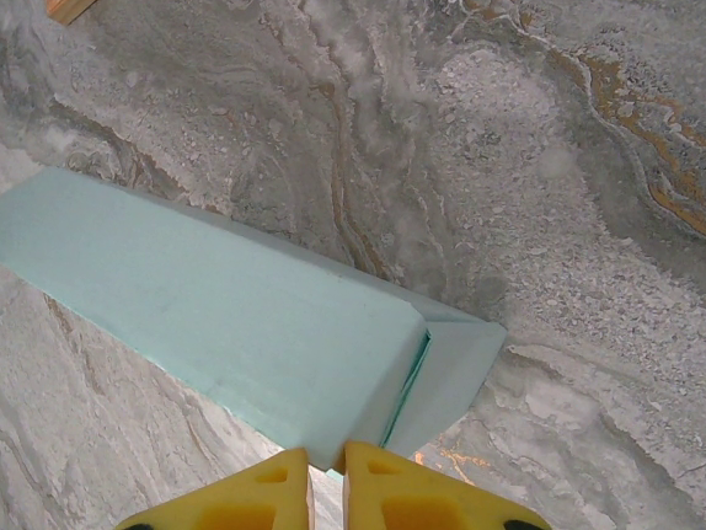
Estimate the straight-line distance from the gripper tips to the small wooden block at (64, 12).
[1] 230 mm [2] 384 mm
Answer:
2
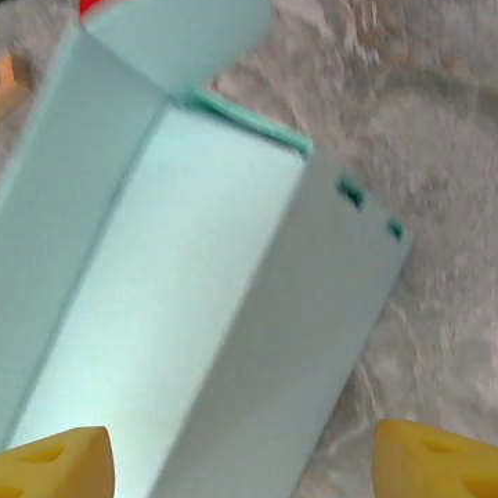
Estimate the straight-line distance from the gripper tips to the box at (177, 275).
[1] 62 mm [2] 41 mm [3] 27 mm
Answer:
2
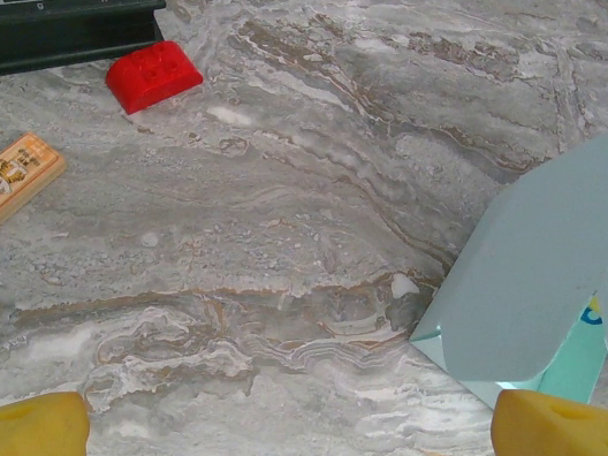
Estimate the straight-line distance from the gripper tips to the paper box at (541, 294).
[1] 176 mm [2] 122 mm [3] 59 mm [4] 85 mm
Answer:
1
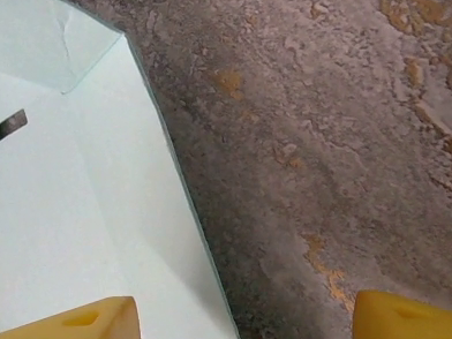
Estimate the straight-line distance from the gripper tips to the paper box at (36, 213).
[1] 53 mm [2] 88 mm
Answer:
2
